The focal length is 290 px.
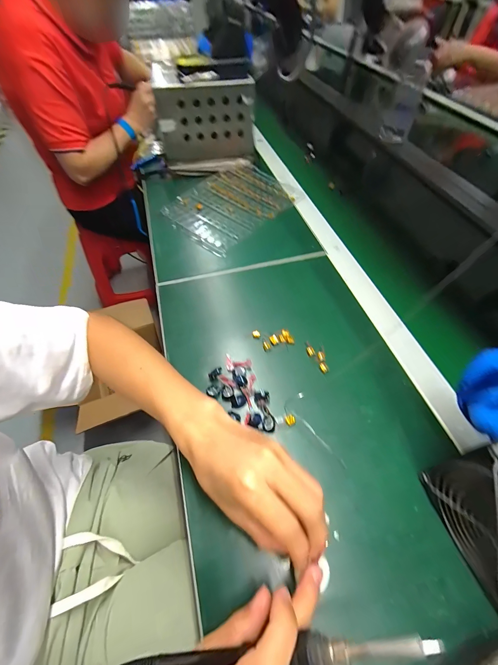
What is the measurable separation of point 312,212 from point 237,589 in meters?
0.568

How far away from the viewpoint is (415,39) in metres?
1.093

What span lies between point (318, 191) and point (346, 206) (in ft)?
0.423

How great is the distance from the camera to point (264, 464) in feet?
0.707

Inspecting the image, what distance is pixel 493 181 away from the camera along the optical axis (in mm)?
1183

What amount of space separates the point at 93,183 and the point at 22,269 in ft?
2.085

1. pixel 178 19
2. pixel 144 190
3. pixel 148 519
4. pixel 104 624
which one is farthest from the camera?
pixel 178 19

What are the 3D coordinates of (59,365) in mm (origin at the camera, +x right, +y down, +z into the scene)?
(-201, 35, 304)

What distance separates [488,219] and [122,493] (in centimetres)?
123.0

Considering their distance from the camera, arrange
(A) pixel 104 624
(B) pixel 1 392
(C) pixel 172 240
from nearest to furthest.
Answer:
1. (B) pixel 1 392
2. (A) pixel 104 624
3. (C) pixel 172 240

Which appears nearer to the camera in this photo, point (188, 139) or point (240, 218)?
point (240, 218)

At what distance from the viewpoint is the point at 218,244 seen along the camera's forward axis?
521mm

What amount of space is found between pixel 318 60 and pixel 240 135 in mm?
1251

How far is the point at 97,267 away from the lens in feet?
4.006

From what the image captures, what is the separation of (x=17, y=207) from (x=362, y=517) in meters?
1.323

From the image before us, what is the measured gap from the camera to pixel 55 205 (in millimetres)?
990

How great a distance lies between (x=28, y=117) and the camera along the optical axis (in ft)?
2.431

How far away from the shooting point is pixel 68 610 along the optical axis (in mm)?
327

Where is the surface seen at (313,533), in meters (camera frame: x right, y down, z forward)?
(0.046, 0.144, 0.206)

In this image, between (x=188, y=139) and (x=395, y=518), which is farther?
(x=188, y=139)

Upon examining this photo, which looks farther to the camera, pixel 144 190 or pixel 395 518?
pixel 144 190

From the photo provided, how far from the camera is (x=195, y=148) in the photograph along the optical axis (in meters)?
0.672

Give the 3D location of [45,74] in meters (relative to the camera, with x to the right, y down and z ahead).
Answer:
(-0.465, -0.590, 0.658)
